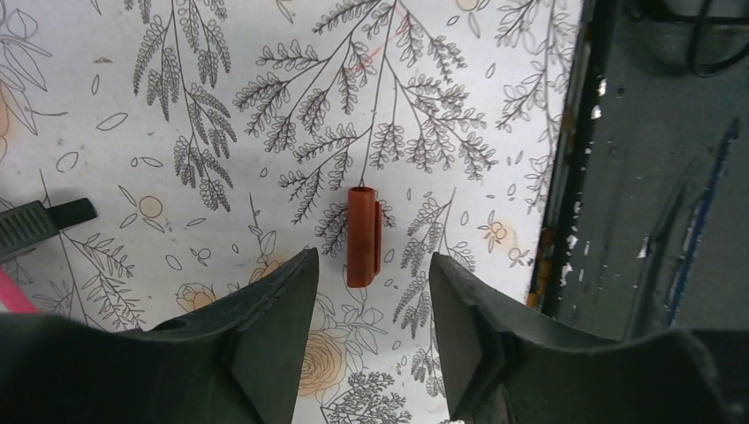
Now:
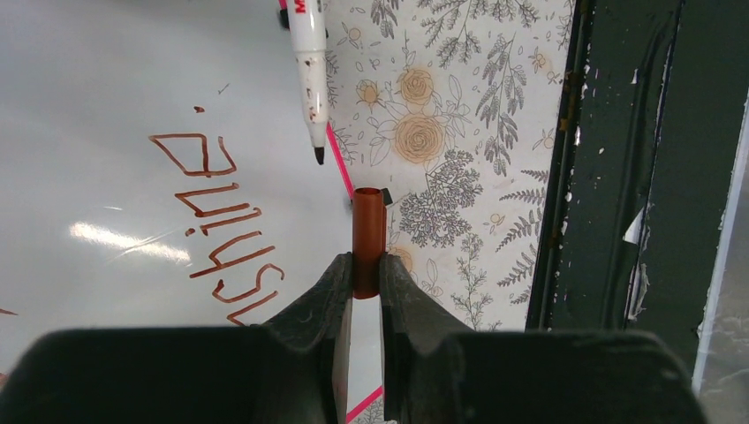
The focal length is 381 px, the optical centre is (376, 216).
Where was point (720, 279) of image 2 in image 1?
out of view
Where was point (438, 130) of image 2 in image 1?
[333, 348]
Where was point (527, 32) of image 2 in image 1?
[476, 187]
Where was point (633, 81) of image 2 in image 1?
[641, 255]
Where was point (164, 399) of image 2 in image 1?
on the gripper
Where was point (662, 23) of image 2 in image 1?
[695, 166]
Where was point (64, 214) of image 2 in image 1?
out of view
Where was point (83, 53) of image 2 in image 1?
out of view
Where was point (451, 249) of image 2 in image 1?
out of view
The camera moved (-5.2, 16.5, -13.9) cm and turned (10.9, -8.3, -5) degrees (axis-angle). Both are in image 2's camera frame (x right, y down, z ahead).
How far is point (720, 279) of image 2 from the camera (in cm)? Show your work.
In image 1: out of view, so can't triangulate
Depth by eye ~ 30.0 cm
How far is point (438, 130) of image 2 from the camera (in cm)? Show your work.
In image 1: (333, 348)
Lens distortion: small
Corrected for the turn = (333, 348) rotated by (-10.9, 8.3, 5) degrees = (372, 432)
Shift in y = 432 - 130 = 302 px
Pixels from centre = 432 - 216 = 216 px
Depth = (focal length * move down - pixels from centre * move ahead) / shift = (381 * 16.5 - 216 * (-13.9)) / 302 = (6286.5 - (-3002.4)) / 302 = 9288.9 / 302 = 30.8 cm
